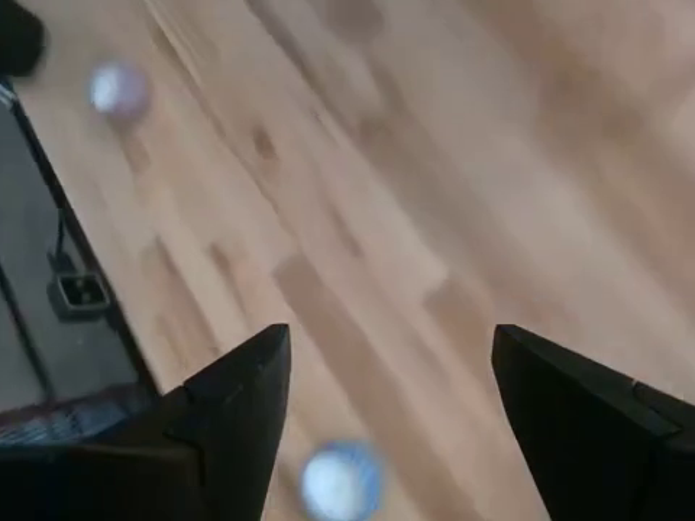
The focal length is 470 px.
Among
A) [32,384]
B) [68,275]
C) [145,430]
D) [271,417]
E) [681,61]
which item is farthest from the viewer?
[32,384]

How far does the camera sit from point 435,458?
1.162ft

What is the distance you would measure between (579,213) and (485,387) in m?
0.137

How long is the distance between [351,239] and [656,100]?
0.756 feet

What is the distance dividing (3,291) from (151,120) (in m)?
2.487

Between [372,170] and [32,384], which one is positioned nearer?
[372,170]

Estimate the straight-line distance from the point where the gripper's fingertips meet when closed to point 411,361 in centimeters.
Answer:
26.4

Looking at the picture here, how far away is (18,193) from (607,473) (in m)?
2.841

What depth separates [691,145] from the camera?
0.914 ft

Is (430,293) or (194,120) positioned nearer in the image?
(430,293)

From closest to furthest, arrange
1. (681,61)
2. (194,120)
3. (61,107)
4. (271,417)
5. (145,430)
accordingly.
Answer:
(145,430)
(271,417)
(681,61)
(194,120)
(61,107)

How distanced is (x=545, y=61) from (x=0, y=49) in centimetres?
61.4

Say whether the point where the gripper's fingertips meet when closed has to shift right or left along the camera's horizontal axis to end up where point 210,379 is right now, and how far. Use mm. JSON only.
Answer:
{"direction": "left", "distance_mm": 35}

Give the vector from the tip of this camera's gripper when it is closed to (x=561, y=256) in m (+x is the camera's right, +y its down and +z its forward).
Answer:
(0.131, -0.021, 0.204)

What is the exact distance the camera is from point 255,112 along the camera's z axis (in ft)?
1.427

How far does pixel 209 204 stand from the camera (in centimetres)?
46.2

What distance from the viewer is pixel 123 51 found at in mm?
522

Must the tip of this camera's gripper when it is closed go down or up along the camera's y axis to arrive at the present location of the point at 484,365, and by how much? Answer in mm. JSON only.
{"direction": "down", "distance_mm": 57}

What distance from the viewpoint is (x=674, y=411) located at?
0.211 ft

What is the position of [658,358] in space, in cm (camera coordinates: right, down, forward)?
(19.4, 6.1, 28.6)

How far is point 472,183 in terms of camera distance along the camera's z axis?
342 millimetres

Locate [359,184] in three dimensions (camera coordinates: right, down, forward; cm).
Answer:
(1.1, -6.2, 38.5)

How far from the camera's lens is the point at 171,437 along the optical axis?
59mm

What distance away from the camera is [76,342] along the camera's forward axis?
2.130 meters

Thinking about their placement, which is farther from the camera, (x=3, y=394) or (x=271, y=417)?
(x=3, y=394)

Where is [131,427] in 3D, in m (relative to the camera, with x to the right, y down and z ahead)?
(-0.028, 0.022, 0.061)

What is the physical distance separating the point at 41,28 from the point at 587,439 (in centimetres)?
74.8
